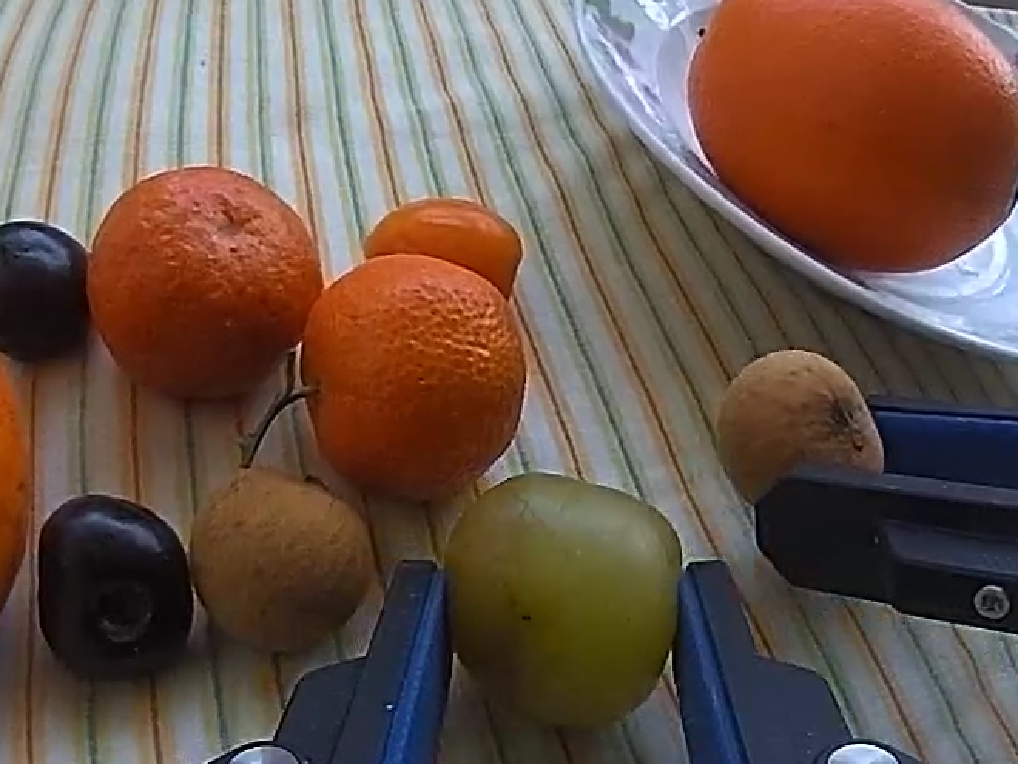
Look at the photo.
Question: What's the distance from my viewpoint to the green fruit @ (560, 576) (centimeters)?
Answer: 11.2

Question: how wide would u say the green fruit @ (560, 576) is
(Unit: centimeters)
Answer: 2.9

